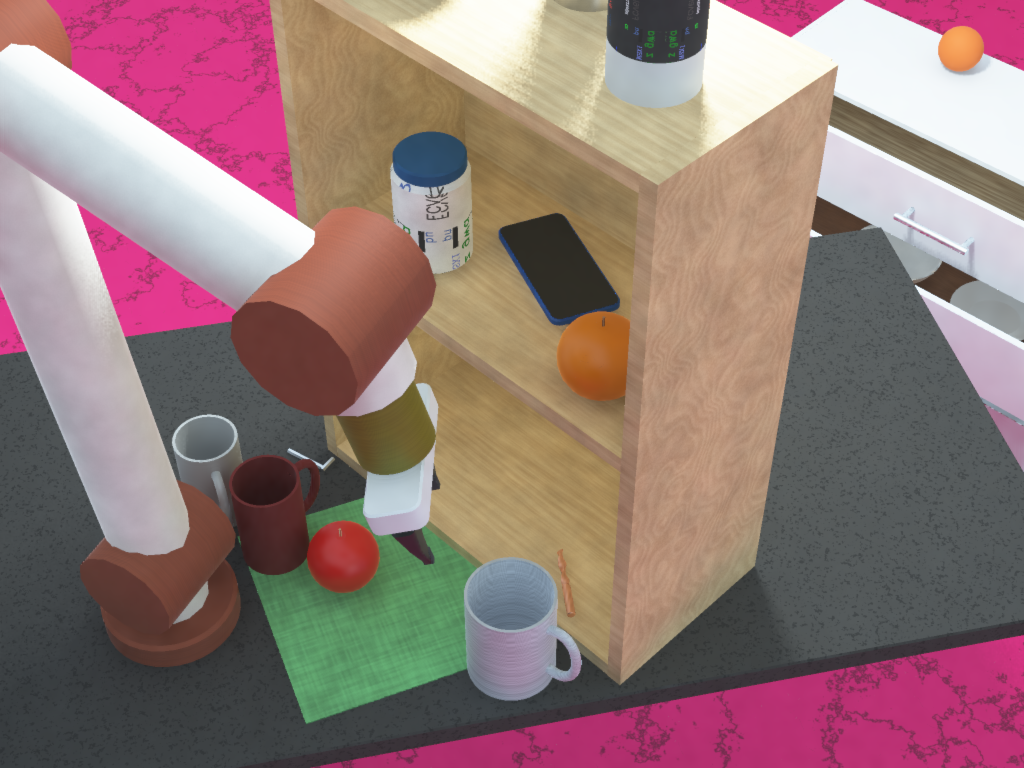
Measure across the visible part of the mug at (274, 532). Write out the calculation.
Actual size ≈ 12.8 cm
Endpoints: (274, 455), (274, 574)
Size in pixels = 574 - 455 = 119 px
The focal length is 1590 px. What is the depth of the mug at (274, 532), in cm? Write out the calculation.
Distance from the camera = focal length * actual size / size in pixels = 1590 * 12.8 / 119 = 171.0 cm
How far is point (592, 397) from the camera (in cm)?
139.3
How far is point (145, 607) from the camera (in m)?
1.548
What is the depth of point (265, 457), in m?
1.662
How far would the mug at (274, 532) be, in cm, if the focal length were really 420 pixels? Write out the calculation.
Distance from the camera = focal length * actual size / size in pixels = 420 * 12.8 / 119 = 45.2 cm
